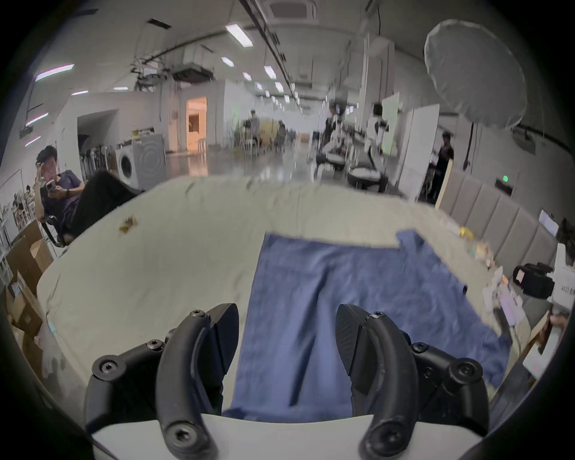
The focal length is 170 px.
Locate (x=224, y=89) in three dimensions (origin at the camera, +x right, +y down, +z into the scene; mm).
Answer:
(-2467, -5481, 4837)

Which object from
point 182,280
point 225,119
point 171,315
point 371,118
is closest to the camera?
point 171,315

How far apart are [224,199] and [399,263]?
2.303ft

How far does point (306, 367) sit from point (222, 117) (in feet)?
24.645

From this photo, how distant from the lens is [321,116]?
592.4 centimetres

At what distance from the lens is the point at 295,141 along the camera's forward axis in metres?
6.390

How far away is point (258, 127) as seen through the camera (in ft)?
17.550

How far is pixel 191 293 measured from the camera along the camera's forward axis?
30.0 centimetres

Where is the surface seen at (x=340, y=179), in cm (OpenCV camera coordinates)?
(106.9, -103.6, 321.7)

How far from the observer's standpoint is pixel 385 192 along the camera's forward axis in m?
2.829

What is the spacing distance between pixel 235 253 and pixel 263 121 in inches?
268.16

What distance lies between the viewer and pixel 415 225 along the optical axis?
0.675 metres

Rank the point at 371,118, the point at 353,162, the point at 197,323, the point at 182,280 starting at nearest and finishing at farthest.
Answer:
the point at 197,323 < the point at 182,280 < the point at 371,118 < the point at 353,162

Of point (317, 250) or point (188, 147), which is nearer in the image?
point (317, 250)

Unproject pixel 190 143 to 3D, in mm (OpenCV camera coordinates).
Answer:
(-4138, -3716, 5856)

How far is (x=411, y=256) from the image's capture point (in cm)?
46.9

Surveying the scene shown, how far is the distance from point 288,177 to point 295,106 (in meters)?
4.819

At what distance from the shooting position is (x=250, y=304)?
0.301 m

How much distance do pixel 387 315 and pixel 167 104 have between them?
26.891 ft

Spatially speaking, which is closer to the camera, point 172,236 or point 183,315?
point 183,315

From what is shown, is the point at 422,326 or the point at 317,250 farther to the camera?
the point at 317,250

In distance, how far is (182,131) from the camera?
5.513m

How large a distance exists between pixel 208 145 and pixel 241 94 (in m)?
2.601
